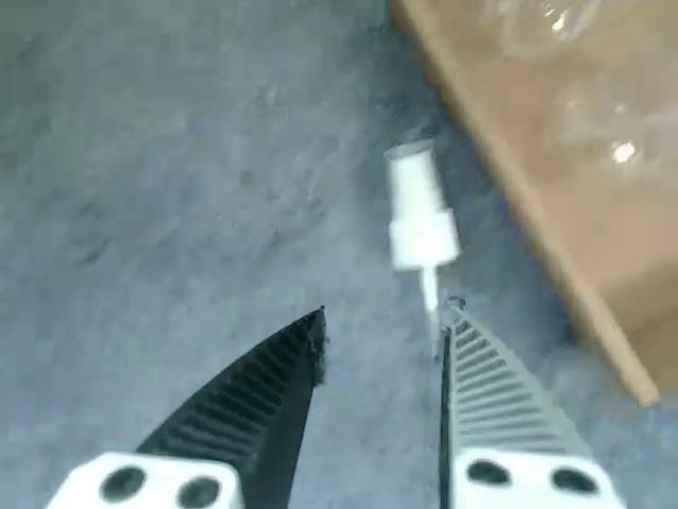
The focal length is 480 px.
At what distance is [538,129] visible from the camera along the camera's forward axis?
0.553 ft

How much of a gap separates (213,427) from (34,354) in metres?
0.173

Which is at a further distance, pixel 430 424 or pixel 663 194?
pixel 430 424

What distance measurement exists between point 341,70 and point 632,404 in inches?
6.45

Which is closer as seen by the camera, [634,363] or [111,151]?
[634,363]

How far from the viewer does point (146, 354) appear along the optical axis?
209mm

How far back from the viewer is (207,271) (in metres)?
0.198

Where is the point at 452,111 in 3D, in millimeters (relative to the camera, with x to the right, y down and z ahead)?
(40, -49, 166)

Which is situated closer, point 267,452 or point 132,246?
point 267,452

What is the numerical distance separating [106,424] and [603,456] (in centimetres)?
20.9

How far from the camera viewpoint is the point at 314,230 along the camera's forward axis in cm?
18.8

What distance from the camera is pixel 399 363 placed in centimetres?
19.0

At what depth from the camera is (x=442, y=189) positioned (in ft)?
0.581

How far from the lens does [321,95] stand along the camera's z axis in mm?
180

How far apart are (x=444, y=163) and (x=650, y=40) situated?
7.7 cm

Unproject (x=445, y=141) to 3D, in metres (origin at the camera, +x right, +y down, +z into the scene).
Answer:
(0.039, -0.041, 0.175)

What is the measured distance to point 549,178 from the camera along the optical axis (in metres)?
0.170

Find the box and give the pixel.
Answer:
[551,212]
